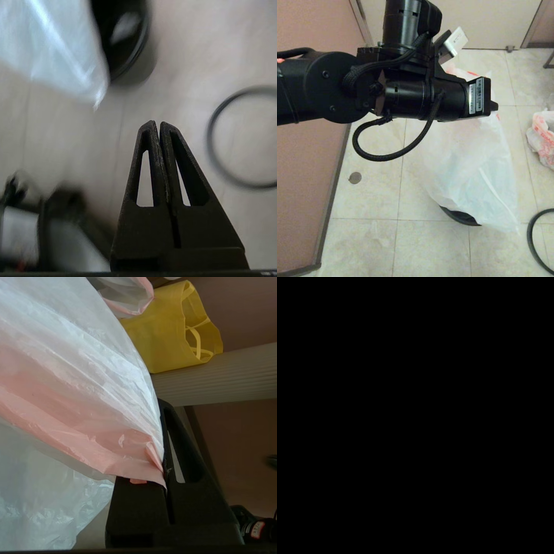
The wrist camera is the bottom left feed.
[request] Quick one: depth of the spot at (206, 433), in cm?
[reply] roughly 126.0 cm
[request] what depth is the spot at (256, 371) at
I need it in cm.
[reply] roughly 65.9 cm
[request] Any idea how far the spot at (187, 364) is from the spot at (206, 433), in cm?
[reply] roughly 59.5 cm
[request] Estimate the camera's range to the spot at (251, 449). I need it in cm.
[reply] roughly 115.6 cm
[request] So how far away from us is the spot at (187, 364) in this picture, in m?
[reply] roughly 0.751 m
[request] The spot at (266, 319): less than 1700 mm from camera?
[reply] yes
